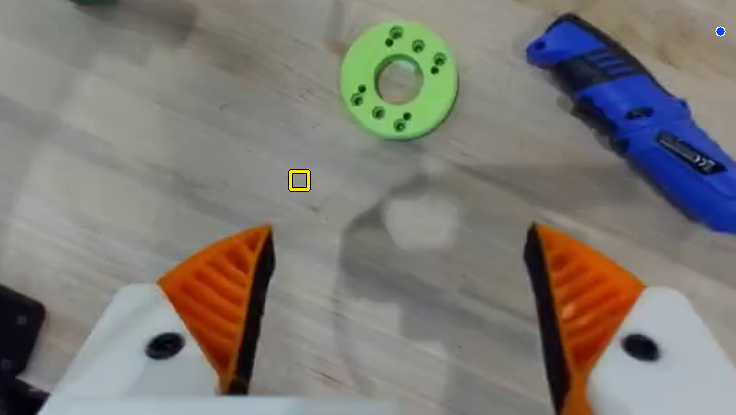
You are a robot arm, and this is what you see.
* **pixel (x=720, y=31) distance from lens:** 14.5 inches
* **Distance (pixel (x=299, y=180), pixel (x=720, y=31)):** 13.6 inches
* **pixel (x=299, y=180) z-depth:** 16.1 inches
